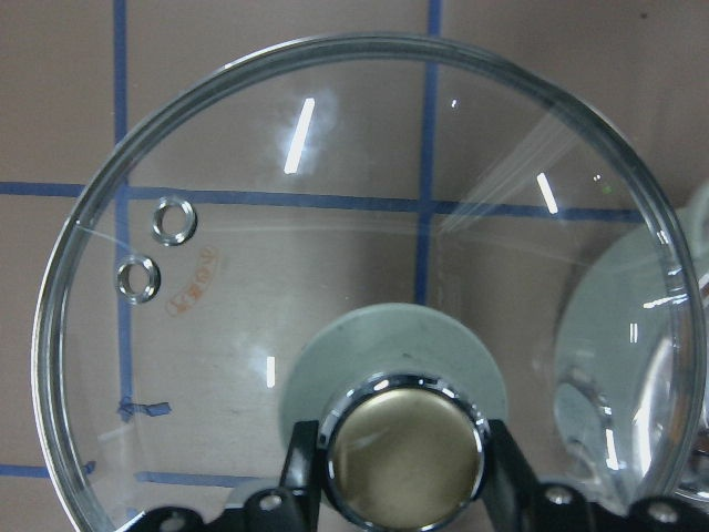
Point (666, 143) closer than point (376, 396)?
No.
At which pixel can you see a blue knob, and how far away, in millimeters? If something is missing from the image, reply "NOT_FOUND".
NOT_FOUND
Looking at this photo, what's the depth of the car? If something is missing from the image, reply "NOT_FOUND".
NOT_FOUND
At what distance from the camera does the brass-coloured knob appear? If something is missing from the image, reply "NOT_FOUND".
140 millimeters.
